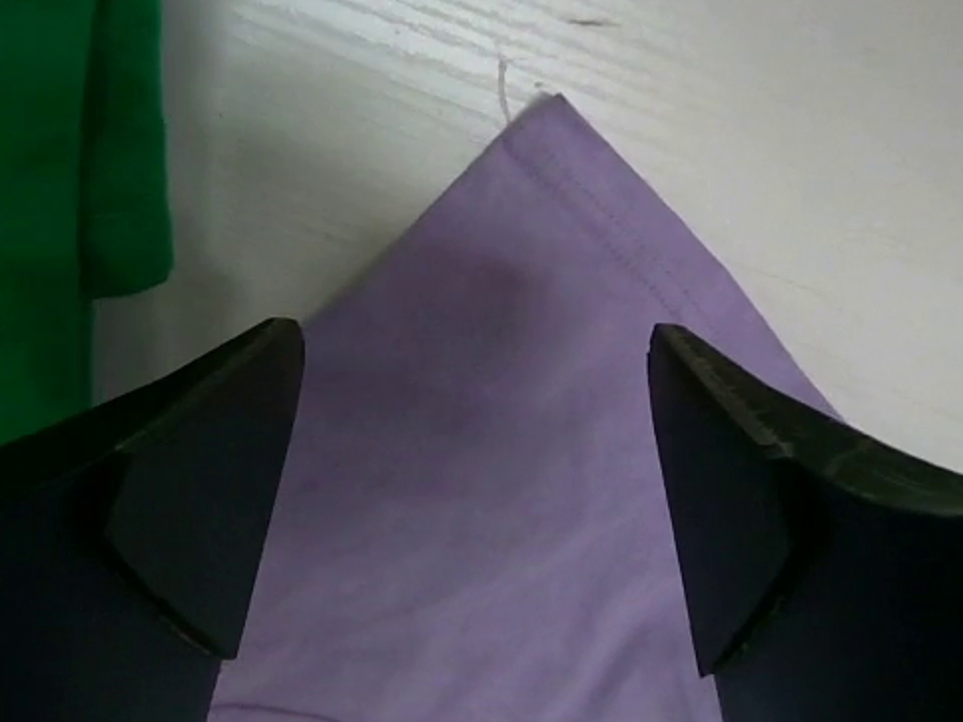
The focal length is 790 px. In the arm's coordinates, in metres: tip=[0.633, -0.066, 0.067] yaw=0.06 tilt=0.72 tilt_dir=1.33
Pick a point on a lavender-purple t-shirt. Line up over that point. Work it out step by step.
Lavender-purple t-shirt: at (535, 246)
Going straight down, the gripper lands at: (428, 276)
Offset right in the image: about 0.027 m
Offset up in the image: about 0.006 m
Image right, in the arm's axes = (cos(yaw), sin(yaw)) = (cos(0.06), sin(0.06)) = (0.998, 0.060)
Image up, in the arm's axes = (-sin(yaw), cos(yaw)) = (-0.060, 0.998)
Move = offset right * image right + offset up * image up = 0.027 * (0.998, 0.060) + 0.006 * (-0.060, 0.998) = (0.027, 0.008) m
Goal = tip + move = (0.633, -0.066) + (0.027, 0.008) = (0.660, -0.058) m
Distance to move = sqrt(0.027^2 + 0.008^2) = 0.028 m
Lined up already (within 0.02 m)? 0.028 >= 0.02, so no
